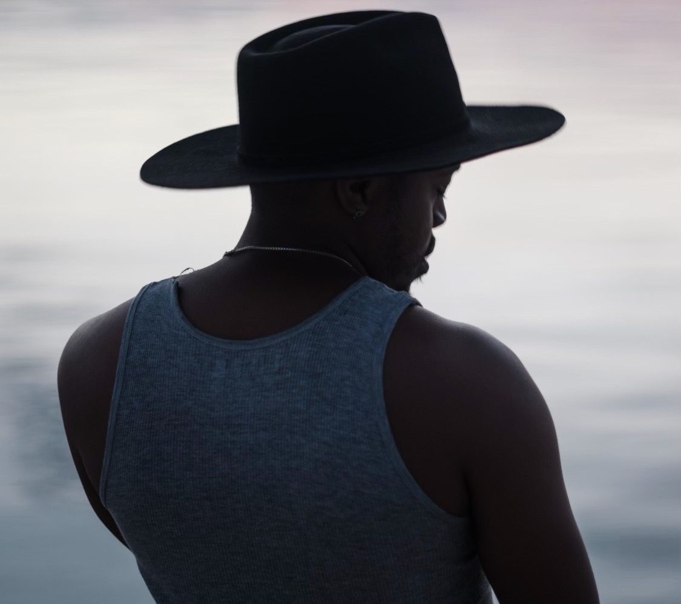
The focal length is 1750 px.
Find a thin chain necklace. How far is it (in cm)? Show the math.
Position in the image: (289, 249)
Opposite edges: (224, 252), (361, 272)
Apparent span = √((361 - 224)² + (272 - 252)²) = 138 px
Physical span ≈ 12.7 cm
Depth = focal length · physical span / apparent span = 1750 · 12.7 / 138 = 161.1 cm
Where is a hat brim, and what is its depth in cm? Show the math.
Position in the image: (442, 152)
Opposite edges: (140, 173), (562, 125)
Apparent span = √((562 - 140)² + (173 - 125)²) = 425 px
Physical span ≈ 40.9 cm
Depth = focal length · physical span / apparent span = 1750 · 40.9 / 425 = 168.4 cm
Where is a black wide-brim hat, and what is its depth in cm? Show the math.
Position in the image: (348, 109)
Opposite edges: (143, 163), (559, 112)
Apparent span = √((559 - 143)² + (163 - 112)²) = 419 px
Physical span ≈ 38.1 cm
Depth = focal length · physical span / apparent span = 1750 · 38.1 / 419 = 159.1 cm
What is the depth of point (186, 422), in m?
1.538
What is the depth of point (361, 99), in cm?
157.2
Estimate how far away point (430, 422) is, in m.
1.482
